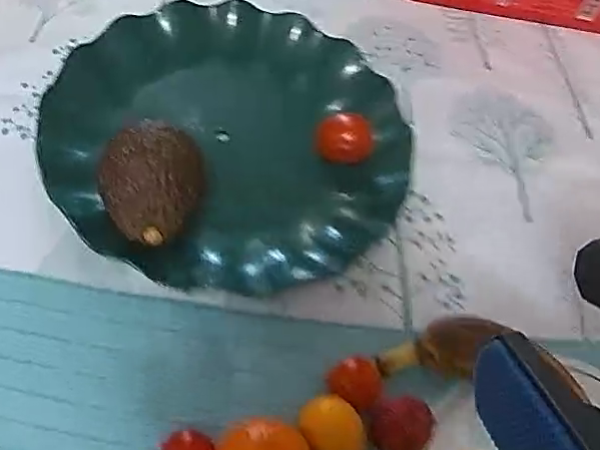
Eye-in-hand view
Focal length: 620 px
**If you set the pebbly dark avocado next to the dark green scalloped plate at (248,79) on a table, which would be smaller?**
The pebbly dark avocado

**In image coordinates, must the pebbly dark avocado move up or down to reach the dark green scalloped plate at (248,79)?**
Up

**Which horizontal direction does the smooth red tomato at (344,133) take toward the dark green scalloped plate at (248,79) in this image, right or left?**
Left

